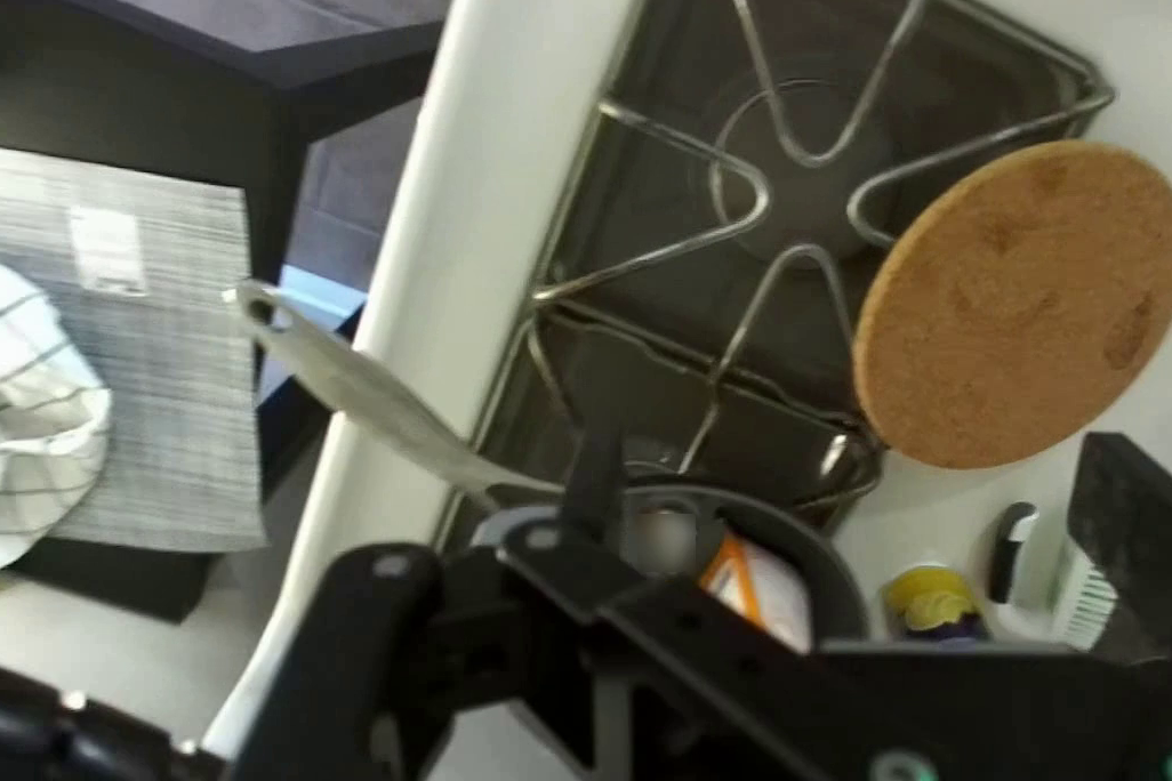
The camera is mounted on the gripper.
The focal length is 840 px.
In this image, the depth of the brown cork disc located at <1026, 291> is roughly forty centimetres.
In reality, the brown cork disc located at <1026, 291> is eighteen centimetres wide.
